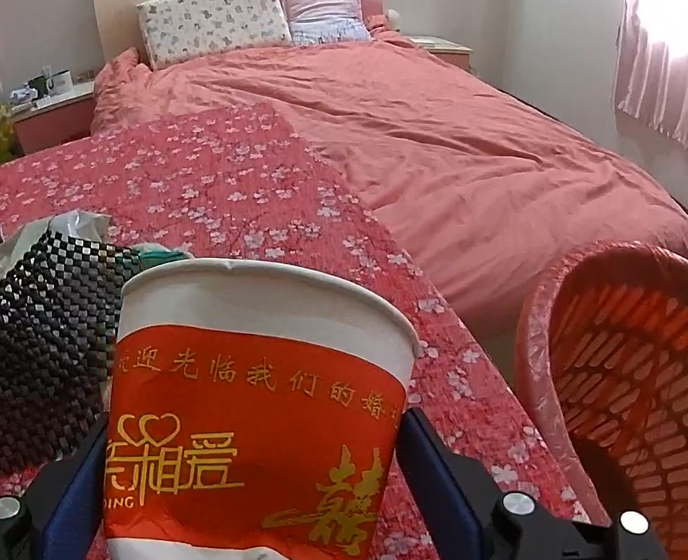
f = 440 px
Tell me the distance from the camera to the surface at (243, 251). Tell me briefly.
Answer:
Estimated at 9.6 inches.
Tell me the distance from the camera to the surface at (214, 531). Tell me briefly.
Answer:
Estimated at 3.2 inches.
Tell me the distance from the camera to the surface at (399, 327). Tell me briefly.
Answer:
Estimated at 4.3 inches.
Tell me the distance from the camera to the surface at (233, 484). Tell me briefly.
Answer:
Estimated at 3.3 inches.
Tell me the distance from the camera to the surface at (487, 274). Tell me briefly.
Answer:
Estimated at 25.1 inches.
